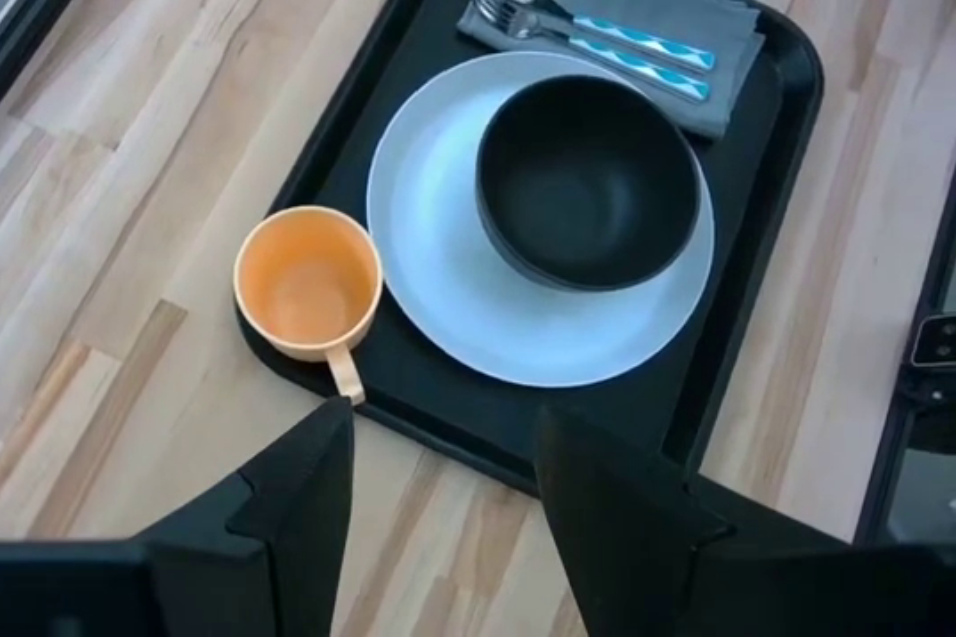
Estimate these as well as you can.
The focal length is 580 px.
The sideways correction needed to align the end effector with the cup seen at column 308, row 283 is 2.8 inches to the left.
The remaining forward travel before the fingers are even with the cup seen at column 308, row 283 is 11.6 inches.
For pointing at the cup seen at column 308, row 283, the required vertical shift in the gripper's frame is down.
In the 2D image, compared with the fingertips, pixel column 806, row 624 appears lower.
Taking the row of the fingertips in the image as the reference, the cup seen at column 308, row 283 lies above it.
